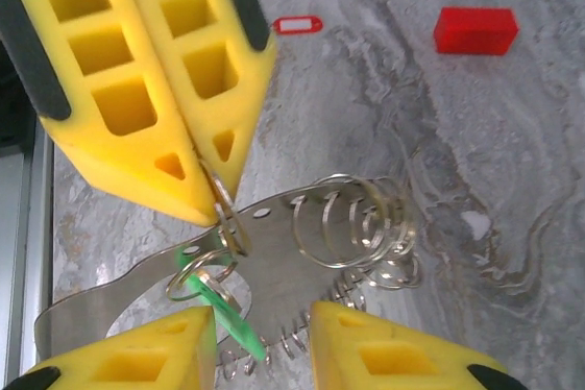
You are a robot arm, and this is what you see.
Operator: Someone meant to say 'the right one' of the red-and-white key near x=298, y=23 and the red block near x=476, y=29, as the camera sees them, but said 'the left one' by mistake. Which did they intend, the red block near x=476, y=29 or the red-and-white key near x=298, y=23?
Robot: the red block
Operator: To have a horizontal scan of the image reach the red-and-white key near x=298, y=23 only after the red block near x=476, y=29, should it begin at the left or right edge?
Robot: right
